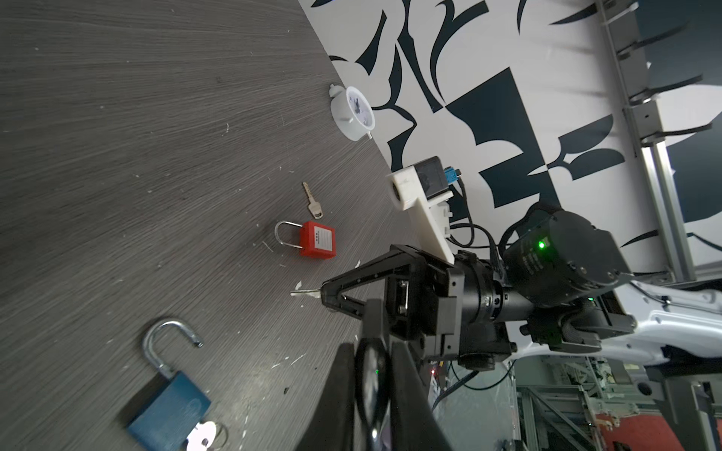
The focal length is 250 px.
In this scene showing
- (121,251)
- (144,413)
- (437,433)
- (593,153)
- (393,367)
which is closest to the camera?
(437,433)

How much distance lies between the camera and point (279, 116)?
1.194 ft

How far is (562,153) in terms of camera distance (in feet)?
1.72

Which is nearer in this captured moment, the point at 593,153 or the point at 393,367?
the point at 393,367

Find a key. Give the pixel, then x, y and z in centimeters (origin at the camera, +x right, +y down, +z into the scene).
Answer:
[302,292], at (-8.0, 8.6, 30.1)

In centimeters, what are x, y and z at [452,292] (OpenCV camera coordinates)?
(6.1, 5.3, 18.7)

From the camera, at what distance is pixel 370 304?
99 mm

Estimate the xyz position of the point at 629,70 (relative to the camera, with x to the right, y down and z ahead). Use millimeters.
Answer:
(429, -224, 415)

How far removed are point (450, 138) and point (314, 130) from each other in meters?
0.33

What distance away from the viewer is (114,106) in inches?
8.37

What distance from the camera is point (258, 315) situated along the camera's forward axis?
0.833 ft

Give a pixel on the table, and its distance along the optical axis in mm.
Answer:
(117,156), 204 mm

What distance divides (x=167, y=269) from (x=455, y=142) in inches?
22.30

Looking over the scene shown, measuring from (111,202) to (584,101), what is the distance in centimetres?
69.1

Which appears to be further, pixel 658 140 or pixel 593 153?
pixel 593 153

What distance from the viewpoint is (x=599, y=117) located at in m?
0.48

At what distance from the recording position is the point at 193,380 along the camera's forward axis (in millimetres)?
198

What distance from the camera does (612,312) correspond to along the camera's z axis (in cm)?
24.9

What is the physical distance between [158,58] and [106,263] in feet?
0.64
